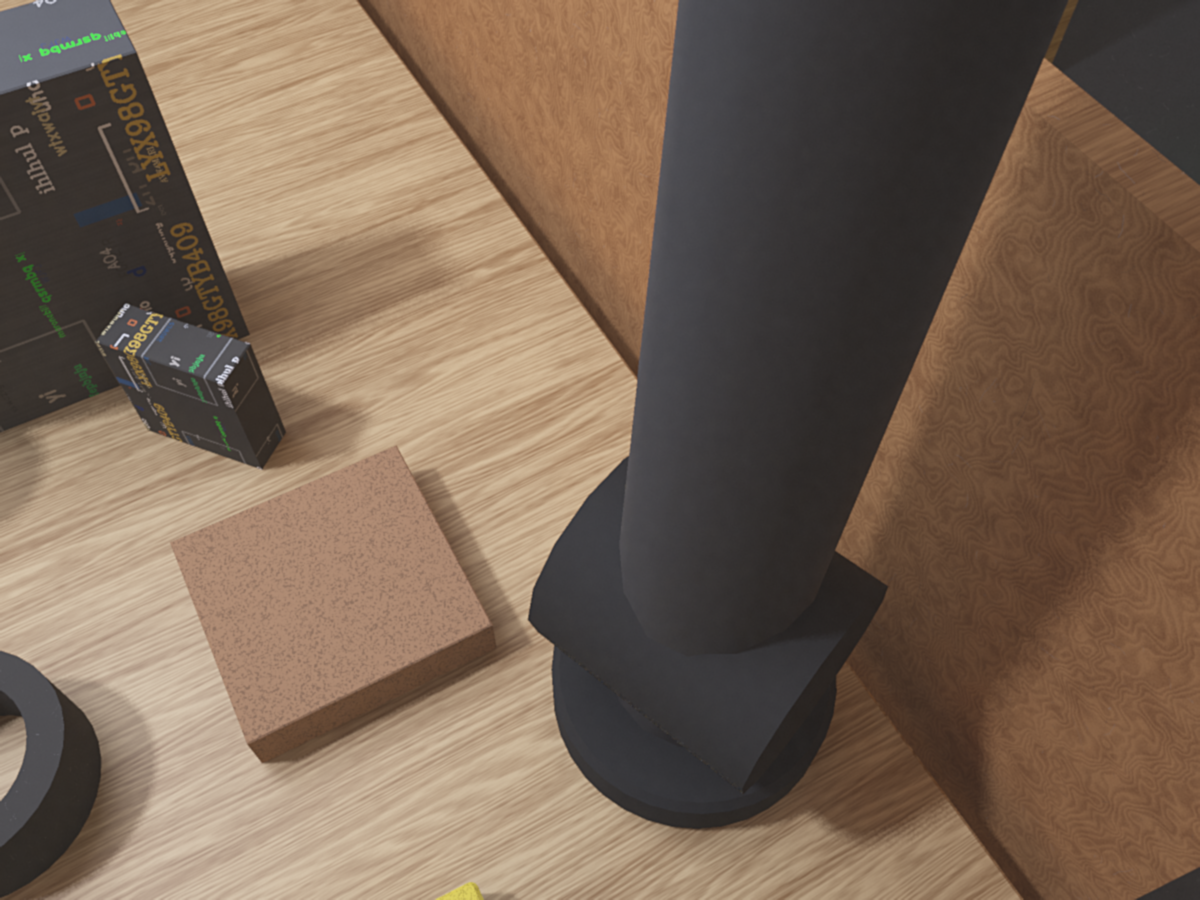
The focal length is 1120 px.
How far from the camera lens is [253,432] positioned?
24.75 inches

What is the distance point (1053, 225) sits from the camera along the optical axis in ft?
1.183

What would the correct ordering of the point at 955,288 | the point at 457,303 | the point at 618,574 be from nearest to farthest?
the point at 955,288 → the point at 618,574 → the point at 457,303

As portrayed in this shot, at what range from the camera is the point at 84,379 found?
666 mm

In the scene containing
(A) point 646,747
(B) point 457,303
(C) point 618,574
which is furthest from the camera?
(B) point 457,303

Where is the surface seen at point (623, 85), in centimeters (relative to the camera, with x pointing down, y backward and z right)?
(-19.3, -59.3, 1.2)

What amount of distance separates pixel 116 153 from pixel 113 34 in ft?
0.191

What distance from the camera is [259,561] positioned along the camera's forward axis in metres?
0.586

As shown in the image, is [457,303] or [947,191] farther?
[457,303]

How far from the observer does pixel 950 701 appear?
0.563 meters

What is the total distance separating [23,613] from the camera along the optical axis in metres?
0.602

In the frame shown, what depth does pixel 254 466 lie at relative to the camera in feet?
2.139

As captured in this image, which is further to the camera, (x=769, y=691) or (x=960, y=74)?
(x=769, y=691)

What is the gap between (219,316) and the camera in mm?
682

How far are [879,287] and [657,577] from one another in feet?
0.562

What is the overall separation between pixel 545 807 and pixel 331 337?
0.326 m

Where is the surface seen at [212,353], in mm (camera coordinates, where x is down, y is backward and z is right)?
(-51, -592, -205)

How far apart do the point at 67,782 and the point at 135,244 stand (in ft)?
0.926

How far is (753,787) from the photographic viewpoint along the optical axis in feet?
1.707

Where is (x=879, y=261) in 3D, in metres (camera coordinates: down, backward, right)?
(-0.044, -0.264, 0.066)

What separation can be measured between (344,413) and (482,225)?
0.568 ft

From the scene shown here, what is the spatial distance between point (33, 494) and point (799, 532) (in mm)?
478

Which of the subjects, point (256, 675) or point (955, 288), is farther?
point (256, 675)
